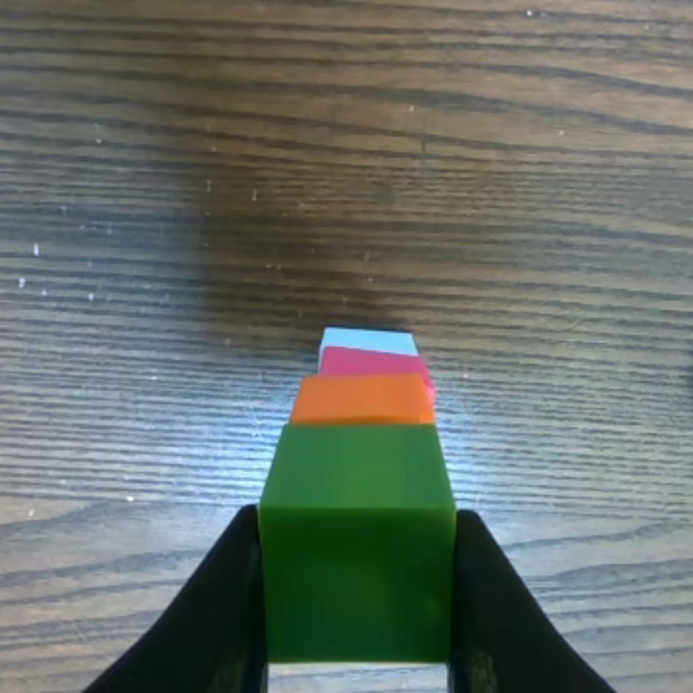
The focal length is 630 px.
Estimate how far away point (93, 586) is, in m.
0.209
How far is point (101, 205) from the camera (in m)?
0.178
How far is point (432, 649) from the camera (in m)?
0.084
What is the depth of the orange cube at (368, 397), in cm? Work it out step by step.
Physical size ≈ 2.6 cm
Endpoints: (297, 399), (429, 397)
Apparent size = √((429 − 297)² + (399 − 397)²) = 132 px
Distance from the camera = focal length × physical size / apparent size = 630 × 2.6 / 132 = 12.4 cm
